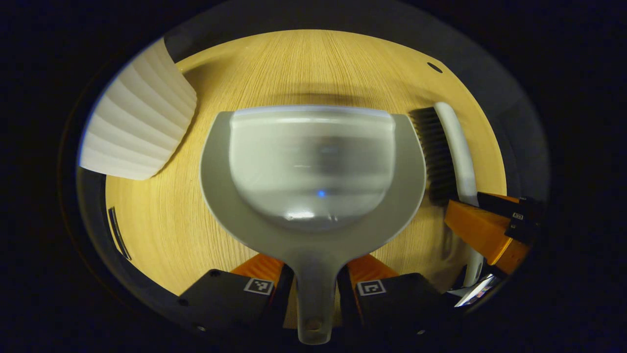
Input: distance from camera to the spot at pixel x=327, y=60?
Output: The range from the camera to the spot at pixel x=327, y=60 is 24.6 cm.
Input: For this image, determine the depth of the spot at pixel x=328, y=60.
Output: Relative to the camera, the spot at pixel x=328, y=60 sits at a depth of 24.6 cm.
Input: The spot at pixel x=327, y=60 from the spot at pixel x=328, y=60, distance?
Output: distance from the spot at pixel x=327, y=60 to the spot at pixel x=328, y=60 is roughly 0.3 cm
